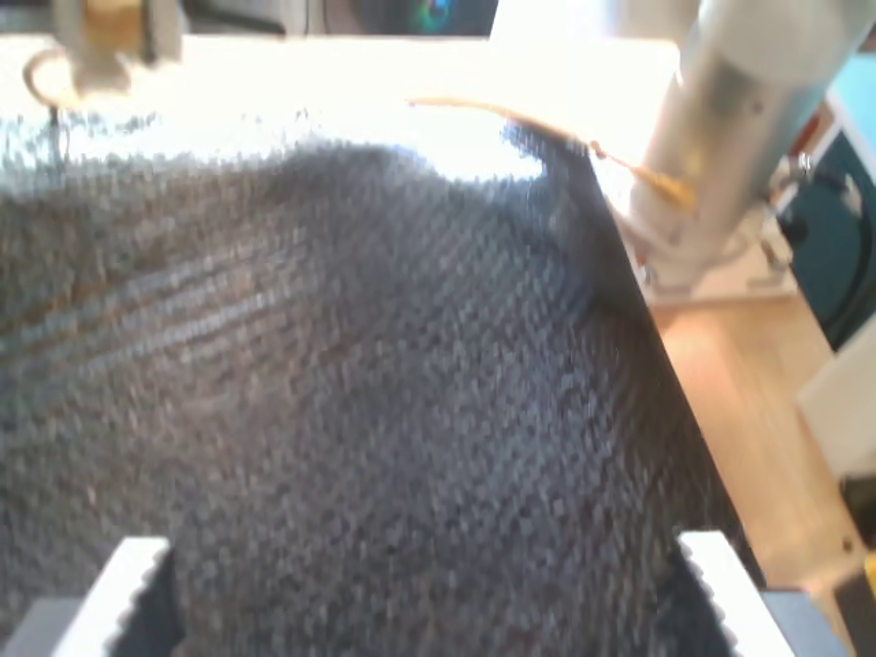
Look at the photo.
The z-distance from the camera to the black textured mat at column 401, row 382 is 44 cm.
